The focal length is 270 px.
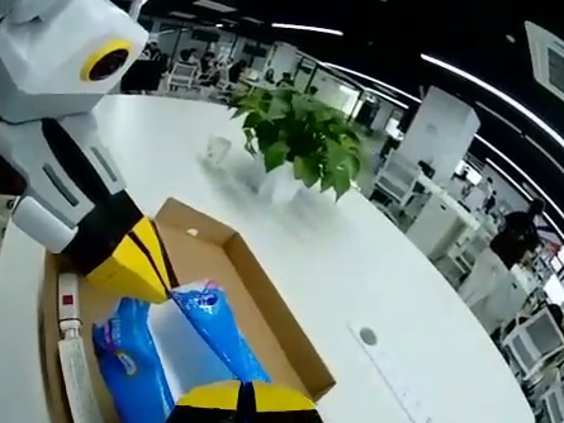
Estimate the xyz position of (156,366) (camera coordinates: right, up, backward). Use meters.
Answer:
(-0.060, -0.074, -0.103)

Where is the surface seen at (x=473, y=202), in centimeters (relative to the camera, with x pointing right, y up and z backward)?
(374.4, 35.5, -428.4)

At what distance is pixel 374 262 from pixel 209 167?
0.538m

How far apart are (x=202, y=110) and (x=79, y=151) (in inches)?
56.39

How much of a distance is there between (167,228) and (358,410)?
1.275 feet

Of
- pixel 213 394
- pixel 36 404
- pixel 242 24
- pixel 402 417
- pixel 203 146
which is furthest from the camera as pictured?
pixel 242 24

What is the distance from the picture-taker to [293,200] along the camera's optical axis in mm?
794

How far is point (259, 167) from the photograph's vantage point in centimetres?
72.4

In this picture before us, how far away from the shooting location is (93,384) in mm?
191

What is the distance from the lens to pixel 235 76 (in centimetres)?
518.8

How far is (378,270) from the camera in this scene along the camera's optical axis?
66.6cm

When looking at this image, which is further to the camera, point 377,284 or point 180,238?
point 377,284

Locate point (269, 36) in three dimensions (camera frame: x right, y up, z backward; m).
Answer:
(-0.132, 4.163, -5.344)

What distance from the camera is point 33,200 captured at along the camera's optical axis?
7.3 centimetres

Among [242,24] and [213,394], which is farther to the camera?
[242,24]

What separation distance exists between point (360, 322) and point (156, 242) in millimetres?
441

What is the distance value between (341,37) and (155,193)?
582.2cm

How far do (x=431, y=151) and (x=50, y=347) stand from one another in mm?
5811

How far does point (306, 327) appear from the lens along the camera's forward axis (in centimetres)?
40.7

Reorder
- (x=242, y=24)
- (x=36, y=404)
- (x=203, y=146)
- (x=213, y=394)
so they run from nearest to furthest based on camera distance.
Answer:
(x=213, y=394)
(x=36, y=404)
(x=203, y=146)
(x=242, y=24)

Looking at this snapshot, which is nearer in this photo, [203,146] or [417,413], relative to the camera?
[417,413]

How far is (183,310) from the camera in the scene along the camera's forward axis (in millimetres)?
129

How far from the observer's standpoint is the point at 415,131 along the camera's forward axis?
4.968 m
